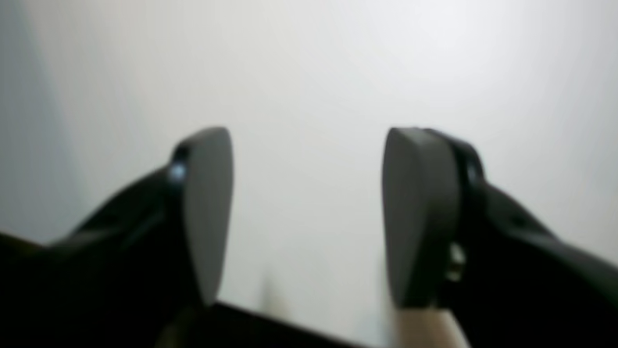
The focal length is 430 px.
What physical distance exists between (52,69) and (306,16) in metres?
0.150

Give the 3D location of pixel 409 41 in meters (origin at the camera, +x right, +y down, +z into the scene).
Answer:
(0.040, -0.052, 0.169)

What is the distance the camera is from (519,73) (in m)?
0.152

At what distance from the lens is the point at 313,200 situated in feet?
0.563

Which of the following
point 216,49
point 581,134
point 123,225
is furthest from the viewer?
point 216,49

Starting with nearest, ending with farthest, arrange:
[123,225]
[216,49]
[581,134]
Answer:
[123,225]
[581,134]
[216,49]

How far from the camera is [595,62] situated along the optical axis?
0.144m

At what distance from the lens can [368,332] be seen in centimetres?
15.6

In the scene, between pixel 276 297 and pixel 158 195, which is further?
pixel 276 297

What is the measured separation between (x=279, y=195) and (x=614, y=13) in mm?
138

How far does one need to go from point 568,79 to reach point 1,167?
0.918 feet

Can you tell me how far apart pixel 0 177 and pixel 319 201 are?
19.0 cm

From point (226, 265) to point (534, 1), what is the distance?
158mm

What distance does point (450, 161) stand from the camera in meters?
0.083

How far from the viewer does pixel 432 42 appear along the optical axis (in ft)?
0.544

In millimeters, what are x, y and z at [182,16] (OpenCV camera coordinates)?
(-63, -78, 212)

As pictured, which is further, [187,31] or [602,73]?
[187,31]

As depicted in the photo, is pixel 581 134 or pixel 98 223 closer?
pixel 98 223

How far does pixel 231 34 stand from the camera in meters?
0.200

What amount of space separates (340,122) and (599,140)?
0.091 metres

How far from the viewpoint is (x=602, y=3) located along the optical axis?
146 mm

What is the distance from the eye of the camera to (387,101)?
0.168 metres

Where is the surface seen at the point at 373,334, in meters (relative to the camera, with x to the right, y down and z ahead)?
(0.024, 0.059, 0.155)
